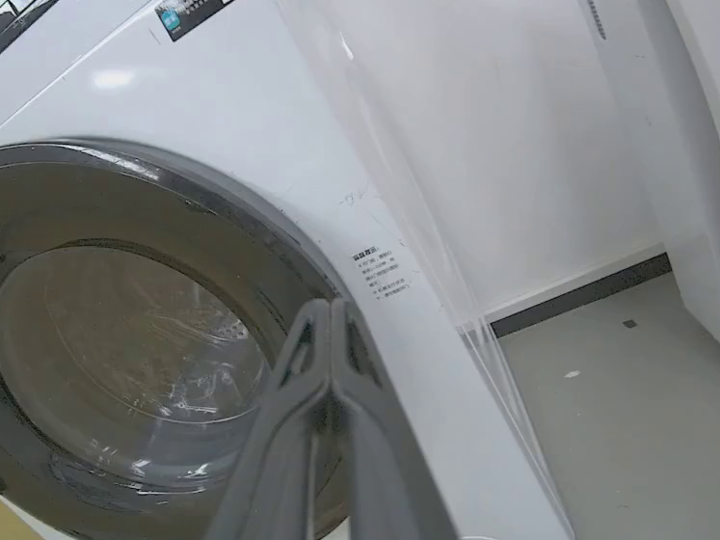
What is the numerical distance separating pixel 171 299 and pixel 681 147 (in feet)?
1.863

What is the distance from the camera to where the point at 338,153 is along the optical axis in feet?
1.124

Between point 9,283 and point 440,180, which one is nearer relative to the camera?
point 9,283

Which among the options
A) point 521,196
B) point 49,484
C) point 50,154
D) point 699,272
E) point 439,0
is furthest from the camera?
point 521,196

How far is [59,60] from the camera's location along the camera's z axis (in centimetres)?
32.6

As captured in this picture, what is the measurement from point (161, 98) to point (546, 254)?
30.63 inches

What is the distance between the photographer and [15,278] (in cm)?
41.1

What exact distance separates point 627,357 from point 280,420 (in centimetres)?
87.1

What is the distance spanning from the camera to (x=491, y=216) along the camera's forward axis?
0.903 m

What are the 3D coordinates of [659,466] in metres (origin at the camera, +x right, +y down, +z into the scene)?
(0.390, 0.256, 0.630)

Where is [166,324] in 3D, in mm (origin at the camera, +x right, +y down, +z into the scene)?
(-198, 55, 466)

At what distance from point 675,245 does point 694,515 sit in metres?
0.357

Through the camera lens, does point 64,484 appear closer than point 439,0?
Yes

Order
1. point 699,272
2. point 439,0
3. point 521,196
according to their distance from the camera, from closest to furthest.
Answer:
point 699,272 → point 439,0 → point 521,196

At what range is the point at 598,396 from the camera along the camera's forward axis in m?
0.770

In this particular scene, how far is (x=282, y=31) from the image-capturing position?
309 mm

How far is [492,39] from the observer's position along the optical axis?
2.560 ft

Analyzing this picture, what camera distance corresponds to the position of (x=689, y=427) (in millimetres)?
656

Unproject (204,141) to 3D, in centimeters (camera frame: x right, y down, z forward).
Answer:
(-11.5, -9.5, 34.3)

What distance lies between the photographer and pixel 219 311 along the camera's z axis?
0.449m

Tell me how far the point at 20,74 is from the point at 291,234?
0.771 feet

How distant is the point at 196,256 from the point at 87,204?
88mm

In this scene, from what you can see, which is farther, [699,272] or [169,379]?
[699,272]
